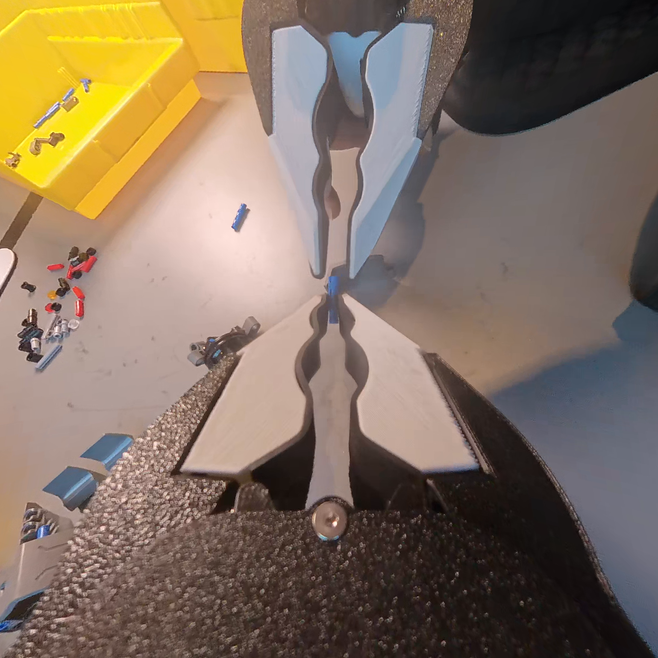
* **depth to the spot at pixel (635, 570):** 11.6 cm
* **farthest of the yellow bins at (95, 96) and the spot at pixel (75, 364):** the yellow bins at (95, 96)
* **deeper object, the spot at pixel (589, 418) vs the spot at pixel (456, 155):** the spot at pixel (456, 155)
* **straight-line distance the yellow bins at (95, 96) to the spot at pixel (496, 299):** 57.4 cm
* **depth gap the spot at pixel (634, 23) vs the spot at pixel (610, 332):** 4.1 cm
* **the spot at pixel (496, 299) distance from lens:** 17.2 cm
* **measured distance the spot at pixel (610, 332) to the spot at pixel (589, 418):** 4.7 cm
